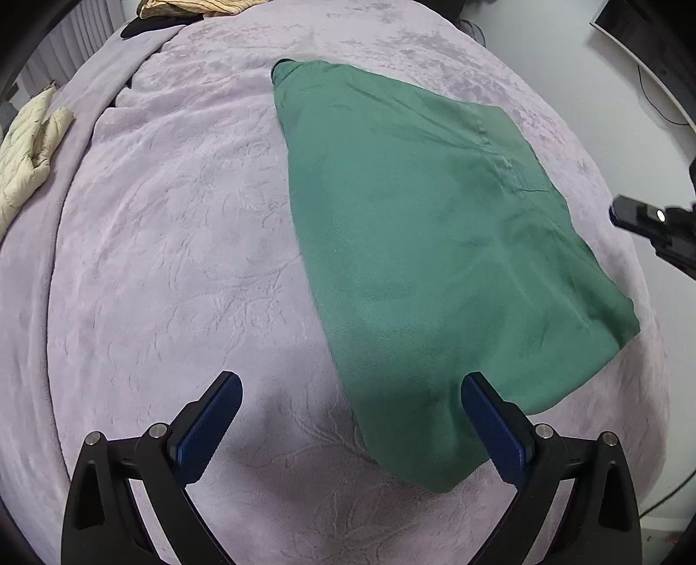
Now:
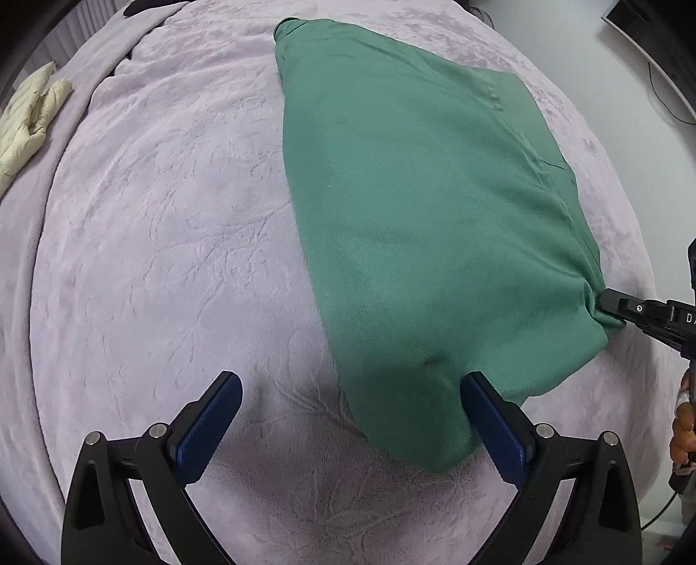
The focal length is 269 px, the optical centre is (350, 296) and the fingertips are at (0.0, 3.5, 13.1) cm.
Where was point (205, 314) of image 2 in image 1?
[230, 360]
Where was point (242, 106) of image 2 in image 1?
[248, 152]
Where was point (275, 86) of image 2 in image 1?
[278, 131]
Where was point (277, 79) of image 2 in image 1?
[279, 124]
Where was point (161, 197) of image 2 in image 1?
[176, 246]
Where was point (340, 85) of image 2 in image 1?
[341, 137]
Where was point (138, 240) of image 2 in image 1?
[158, 288]
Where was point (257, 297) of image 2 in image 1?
[277, 345]
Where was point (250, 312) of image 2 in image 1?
[272, 358]
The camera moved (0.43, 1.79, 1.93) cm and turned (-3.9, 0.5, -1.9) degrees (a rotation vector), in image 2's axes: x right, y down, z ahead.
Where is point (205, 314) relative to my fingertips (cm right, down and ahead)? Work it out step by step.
In image 1: (230, 360)
Lens distortion: too large to triangulate
Estimated depth ≈ 14.2 cm
Right of the camera ≈ -8.5 cm
Down from the camera ≈ 1.0 cm
Offset = (right, down, depth) - fingertips = (-8.5, 1.0, 14.2) - (0.0, 3.5, 13.1) = (-8.5, -2.5, 1.1) cm
Between the fingers? no
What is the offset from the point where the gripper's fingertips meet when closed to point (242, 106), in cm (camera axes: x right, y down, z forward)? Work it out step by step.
In image 1: (248, 152)
Lens distortion: too large to triangulate
Estimated depth ≈ 17.7 cm
Right of the camera ≈ -9.4 cm
Down from the camera ≈ -16.6 cm
Offset = (right, down, depth) - fingertips = (-9.4, -16.6, 17.7) - (0.0, 3.5, 13.1) = (-9.4, -20.1, 4.6) cm
Between the fingers? no
